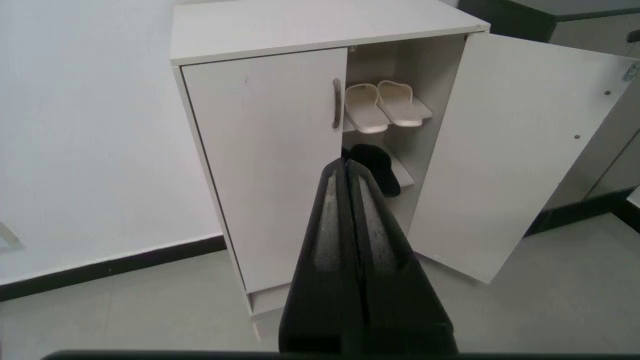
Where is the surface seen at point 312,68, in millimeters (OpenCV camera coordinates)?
(-10, -195, 546)

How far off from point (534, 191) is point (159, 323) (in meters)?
1.140

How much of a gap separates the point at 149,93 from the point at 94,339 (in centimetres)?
79.6

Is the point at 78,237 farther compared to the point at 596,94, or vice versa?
the point at 78,237

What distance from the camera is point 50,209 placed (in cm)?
92.9

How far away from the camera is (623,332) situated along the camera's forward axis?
3.546ft

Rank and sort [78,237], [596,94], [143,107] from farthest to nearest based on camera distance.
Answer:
[78,237], [143,107], [596,94]

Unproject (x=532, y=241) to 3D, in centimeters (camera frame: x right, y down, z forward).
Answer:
(87.0, 23.1, 132.0)

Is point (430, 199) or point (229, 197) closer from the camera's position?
point (229, 197)

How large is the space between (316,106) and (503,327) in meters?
0.993

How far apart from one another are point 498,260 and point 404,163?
378 mm

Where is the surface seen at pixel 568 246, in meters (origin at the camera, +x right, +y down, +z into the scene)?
(1.008, 0.249, 1.307)

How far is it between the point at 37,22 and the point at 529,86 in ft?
3.207

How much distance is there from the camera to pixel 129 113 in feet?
2.678

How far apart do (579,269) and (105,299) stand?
1722mm

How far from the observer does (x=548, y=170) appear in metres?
0.697

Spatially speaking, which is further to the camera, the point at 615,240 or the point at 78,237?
the point at 615,240

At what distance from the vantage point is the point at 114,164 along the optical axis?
89.5 cm

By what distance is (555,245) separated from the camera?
4.294ft

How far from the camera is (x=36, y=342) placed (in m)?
1.009

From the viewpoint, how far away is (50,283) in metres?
1.100

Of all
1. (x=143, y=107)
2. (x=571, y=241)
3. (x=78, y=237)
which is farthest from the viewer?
(x=571, y=241)

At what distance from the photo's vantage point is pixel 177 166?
95.8 centimetres
